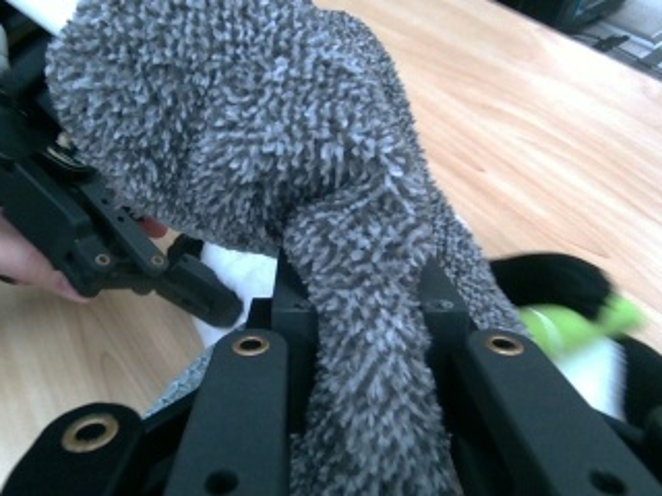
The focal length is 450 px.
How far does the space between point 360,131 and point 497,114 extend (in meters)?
0.32

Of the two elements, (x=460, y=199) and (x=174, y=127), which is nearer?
(x=174, y=127)

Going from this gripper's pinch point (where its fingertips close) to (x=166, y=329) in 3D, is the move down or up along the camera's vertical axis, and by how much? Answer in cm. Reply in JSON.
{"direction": "down", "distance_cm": 4.1}

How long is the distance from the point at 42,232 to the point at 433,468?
0.19 metres

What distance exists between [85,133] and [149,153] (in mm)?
13

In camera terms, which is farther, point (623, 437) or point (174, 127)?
point (174, 127)

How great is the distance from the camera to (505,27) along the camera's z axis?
44.0 centimetres

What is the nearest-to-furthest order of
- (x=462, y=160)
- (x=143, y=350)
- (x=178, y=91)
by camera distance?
(x=178, y=91)
(x=143, y=350)
(x=462, y=160)

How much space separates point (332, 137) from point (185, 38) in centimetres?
3.4

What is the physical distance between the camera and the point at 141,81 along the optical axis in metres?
0.09

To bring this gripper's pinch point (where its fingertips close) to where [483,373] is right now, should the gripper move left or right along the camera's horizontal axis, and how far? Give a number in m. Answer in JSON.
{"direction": "right", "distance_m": 0.018}

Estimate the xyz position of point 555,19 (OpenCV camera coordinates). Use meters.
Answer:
(0.649, -0.661, 1.319)

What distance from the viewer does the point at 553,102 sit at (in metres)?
0.37

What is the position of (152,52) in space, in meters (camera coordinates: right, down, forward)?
(-0.035, -0.038, 0.085)

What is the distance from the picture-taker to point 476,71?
0.40m

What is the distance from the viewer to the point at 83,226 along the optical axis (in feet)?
0.59

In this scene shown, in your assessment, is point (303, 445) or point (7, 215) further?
point (7, 215)

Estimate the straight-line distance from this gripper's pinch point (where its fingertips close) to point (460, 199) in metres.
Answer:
0.23

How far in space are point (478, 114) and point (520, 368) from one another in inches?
13.41

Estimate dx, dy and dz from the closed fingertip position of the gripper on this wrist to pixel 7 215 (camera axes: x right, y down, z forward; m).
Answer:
(-0.146, -0.023, 0.077)

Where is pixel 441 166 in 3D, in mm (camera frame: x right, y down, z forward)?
(82, -61, 339)

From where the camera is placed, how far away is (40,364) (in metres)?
0.26

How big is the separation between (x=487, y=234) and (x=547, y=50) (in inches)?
8.92

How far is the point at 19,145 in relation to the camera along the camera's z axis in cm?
18.1

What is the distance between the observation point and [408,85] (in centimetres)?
39.6

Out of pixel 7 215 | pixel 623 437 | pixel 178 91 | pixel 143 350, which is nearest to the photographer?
pixel 623 437

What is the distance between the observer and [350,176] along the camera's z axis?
0.09 metres
